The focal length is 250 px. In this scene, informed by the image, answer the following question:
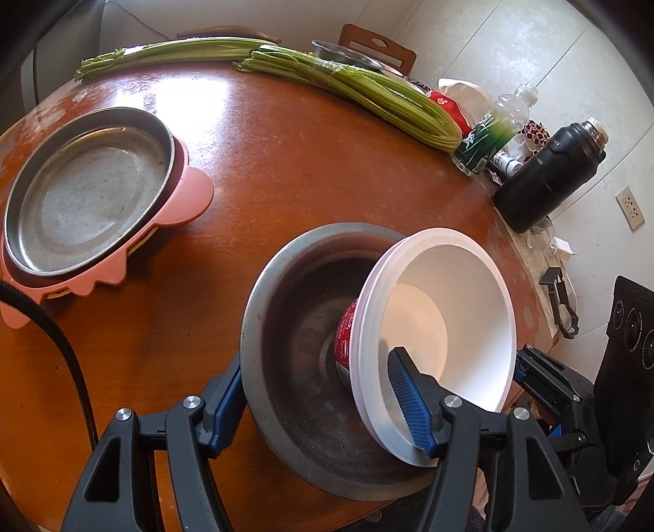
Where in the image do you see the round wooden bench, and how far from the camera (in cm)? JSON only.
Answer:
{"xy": [286, 164], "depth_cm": 20.6}

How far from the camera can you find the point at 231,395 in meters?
0.080

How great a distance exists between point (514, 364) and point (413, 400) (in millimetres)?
85

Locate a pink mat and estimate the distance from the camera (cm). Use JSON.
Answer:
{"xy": [196, 197], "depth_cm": 12.1}

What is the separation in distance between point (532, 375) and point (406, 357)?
10.9 cm

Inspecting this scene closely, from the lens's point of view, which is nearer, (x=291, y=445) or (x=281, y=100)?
(x=291, y=445)

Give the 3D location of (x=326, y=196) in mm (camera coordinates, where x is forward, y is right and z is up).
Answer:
(205, 2, 77)

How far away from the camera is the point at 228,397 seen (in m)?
0.079

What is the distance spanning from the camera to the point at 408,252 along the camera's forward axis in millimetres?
95

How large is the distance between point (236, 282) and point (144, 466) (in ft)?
0.370

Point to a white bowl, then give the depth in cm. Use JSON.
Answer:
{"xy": [470, 278], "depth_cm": 12.2}

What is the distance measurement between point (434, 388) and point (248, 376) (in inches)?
2.74

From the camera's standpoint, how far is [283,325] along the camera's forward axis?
0.122 m

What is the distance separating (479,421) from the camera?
61mm

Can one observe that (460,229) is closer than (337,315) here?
No

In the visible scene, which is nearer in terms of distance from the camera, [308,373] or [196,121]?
[308,373]

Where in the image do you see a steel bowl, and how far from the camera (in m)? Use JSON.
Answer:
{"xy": [294, 327], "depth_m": 0.133}

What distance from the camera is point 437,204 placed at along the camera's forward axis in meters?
0.274

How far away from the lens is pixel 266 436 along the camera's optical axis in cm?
7.7

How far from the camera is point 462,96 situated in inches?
13.26

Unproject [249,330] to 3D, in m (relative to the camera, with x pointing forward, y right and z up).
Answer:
(0.092, -0.029, -0.017)
